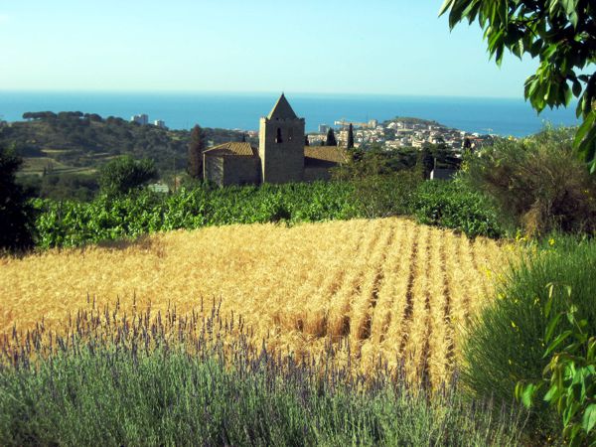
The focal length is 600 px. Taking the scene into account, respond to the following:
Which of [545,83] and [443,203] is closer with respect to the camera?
[545,83]

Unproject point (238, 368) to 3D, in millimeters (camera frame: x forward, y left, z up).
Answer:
(4453, 438, -1072)

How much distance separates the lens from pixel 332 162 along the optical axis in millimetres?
59312

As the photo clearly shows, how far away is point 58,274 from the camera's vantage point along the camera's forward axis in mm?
10523

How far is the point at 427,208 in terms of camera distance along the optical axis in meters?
17.3

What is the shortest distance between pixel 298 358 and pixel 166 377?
2.44 metres

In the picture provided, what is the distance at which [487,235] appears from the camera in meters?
15.3

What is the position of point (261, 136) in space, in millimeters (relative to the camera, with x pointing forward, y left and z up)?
(58094, 3508, 8409)

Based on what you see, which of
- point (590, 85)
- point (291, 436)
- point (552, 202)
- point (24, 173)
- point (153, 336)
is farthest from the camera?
point (24, 173)

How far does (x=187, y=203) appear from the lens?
23625mm

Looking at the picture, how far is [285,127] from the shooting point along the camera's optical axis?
57438 millimetres

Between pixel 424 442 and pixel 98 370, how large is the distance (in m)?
2.41

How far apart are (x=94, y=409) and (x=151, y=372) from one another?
0.60 meters

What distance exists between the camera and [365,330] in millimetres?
7879

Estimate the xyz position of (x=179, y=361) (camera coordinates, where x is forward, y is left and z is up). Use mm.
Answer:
(4430, 876, -1015)

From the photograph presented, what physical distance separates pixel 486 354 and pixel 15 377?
141 inches

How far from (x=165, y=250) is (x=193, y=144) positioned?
56.7m

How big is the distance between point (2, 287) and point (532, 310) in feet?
26.8

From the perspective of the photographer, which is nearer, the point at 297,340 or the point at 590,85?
the point at 590,85

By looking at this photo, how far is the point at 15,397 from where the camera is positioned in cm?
418

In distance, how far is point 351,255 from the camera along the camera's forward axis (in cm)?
1224

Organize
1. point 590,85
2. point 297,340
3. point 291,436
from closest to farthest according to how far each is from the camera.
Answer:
1. point 590,85
2. point 291,436
3. point 297,340

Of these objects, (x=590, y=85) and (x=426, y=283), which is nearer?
(x=590, y=85)
